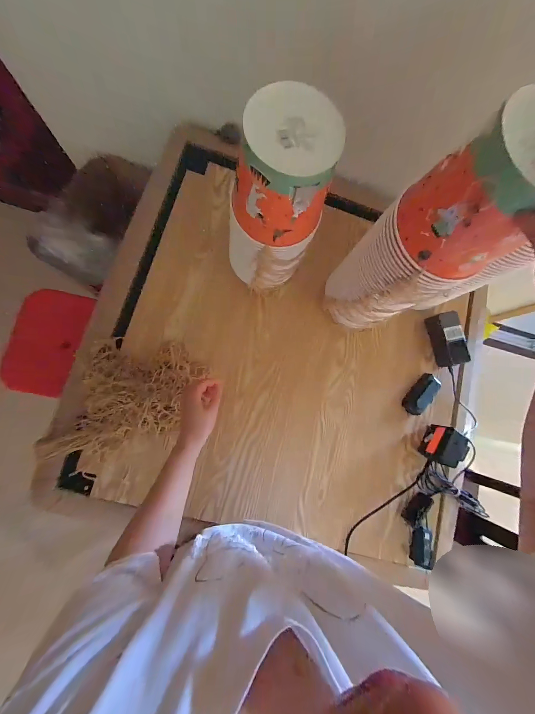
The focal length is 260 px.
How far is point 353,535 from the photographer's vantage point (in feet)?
1.878

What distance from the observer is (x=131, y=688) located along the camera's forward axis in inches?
6.87

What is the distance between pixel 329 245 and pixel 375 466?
1.901 ft

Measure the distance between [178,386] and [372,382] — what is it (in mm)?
449

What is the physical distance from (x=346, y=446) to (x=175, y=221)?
0.663m

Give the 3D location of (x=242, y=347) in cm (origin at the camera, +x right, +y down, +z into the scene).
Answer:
(-5.7, -2.2, 58.5)

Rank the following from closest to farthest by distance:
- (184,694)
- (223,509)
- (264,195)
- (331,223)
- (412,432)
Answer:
(184,694) → (264,195) → (223,509) → (412,432) → (331,223)

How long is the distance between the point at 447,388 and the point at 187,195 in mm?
788

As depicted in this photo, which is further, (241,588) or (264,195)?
(264,195)

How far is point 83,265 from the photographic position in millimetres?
796

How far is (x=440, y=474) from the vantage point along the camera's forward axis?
1.959 feet

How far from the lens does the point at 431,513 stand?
58.7cm

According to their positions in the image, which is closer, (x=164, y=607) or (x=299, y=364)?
(x=164, y=607)

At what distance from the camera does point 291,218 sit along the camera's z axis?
378mm

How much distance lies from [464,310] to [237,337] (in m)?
0.617

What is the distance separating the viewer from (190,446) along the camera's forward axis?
0.423m

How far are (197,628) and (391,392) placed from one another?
22.24 inches

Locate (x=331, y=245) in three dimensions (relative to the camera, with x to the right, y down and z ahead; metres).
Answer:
(0.176, -0.307, 0.701)

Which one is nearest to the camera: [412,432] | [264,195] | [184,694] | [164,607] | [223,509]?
[184,694]

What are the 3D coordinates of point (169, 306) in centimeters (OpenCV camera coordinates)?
(-21.8, -11.2, 56.9)

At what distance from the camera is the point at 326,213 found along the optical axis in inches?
26.17

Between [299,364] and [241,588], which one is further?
[299,364]

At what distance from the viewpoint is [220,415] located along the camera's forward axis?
55.6 cm
